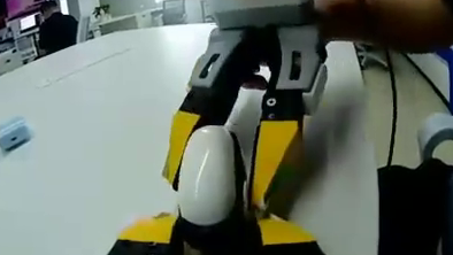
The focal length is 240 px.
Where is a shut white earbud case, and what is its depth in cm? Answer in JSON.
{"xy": [208, 171], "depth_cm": 9.8}
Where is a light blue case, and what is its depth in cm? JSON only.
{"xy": [13, 133], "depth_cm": 21.1}
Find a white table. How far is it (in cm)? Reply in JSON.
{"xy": [73, 111], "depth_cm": 29.0}
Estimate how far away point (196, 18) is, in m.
4.389
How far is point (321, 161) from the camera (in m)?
0.164
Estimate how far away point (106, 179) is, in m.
0.167
